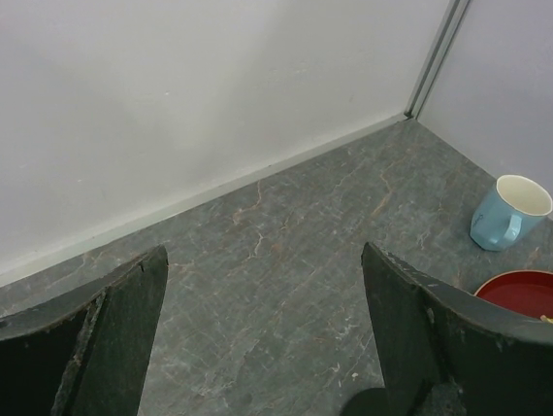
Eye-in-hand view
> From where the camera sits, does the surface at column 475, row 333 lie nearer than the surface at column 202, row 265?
Yes
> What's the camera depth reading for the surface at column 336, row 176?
717 mm
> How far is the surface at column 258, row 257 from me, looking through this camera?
582 mm
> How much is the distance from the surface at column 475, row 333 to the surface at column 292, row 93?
617 mm
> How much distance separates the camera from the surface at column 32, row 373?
66 mm
